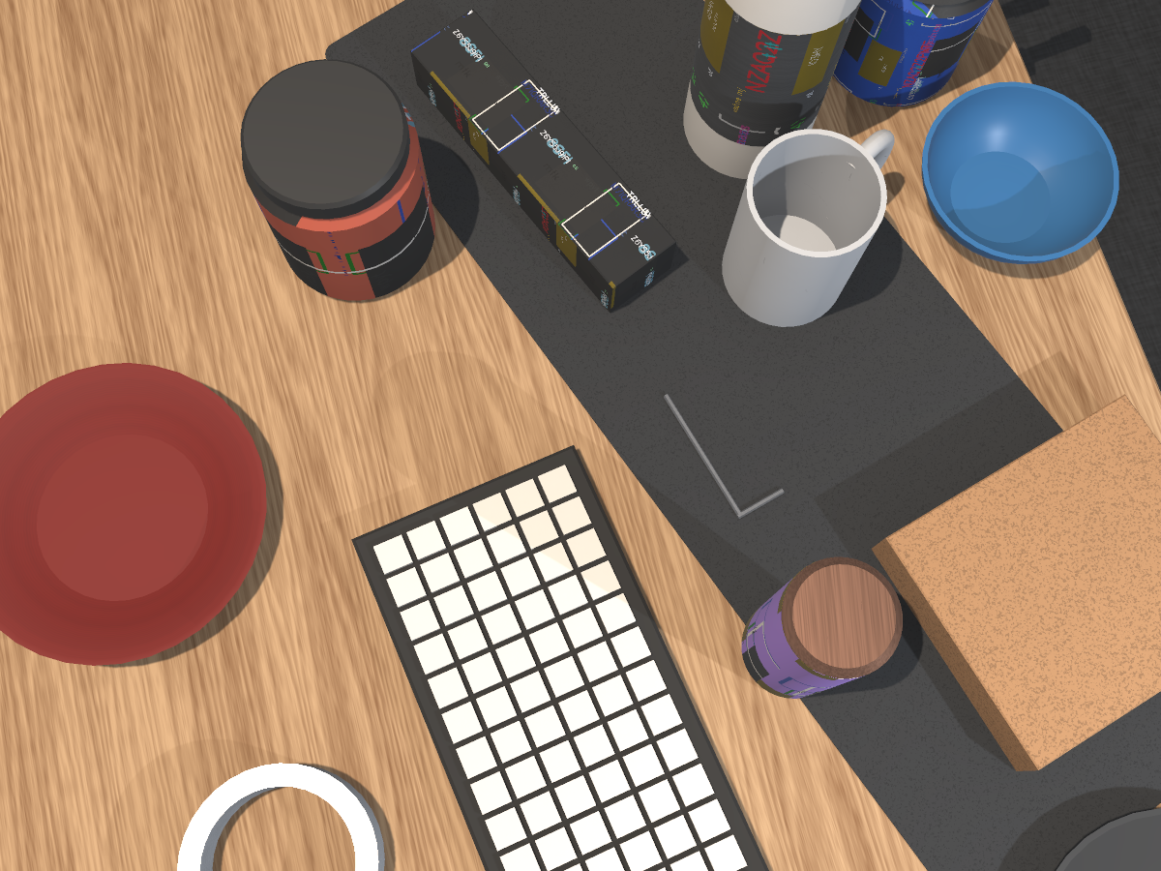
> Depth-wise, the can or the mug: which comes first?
Between the can and the mug, the one that comes first in depth is the can.
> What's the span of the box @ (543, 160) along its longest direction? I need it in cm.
Measured end to end, the box @ (543, 160) is approximately 18.9 centimeters.
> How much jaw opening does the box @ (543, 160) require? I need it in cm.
To grasp the box @ (543, 160), the gripper must open about 5.4 centimeters.
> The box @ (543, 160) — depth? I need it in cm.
Looking through the camera, the box @ (543, 160) is about 71.4 centimeters away.
